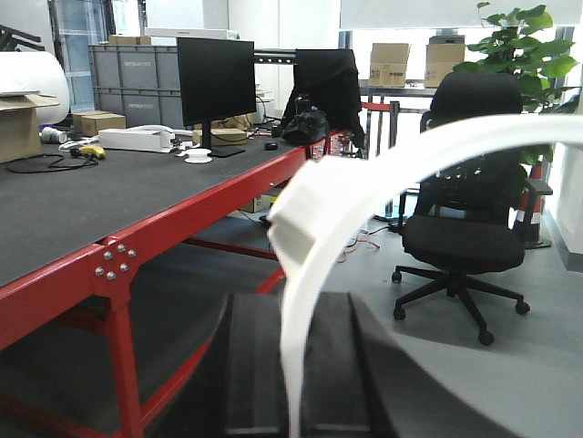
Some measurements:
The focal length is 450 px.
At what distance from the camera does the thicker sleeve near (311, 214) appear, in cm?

Approximately 9.4 cm.

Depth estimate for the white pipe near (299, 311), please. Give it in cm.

8.8 cm, roughly.

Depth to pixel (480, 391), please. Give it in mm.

Estimated at 1645 mm.

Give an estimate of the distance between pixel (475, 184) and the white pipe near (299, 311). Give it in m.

Roughly 2.251 m.

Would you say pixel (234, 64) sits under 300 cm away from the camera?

yes

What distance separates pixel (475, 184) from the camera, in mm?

It's about 2165 mm away.

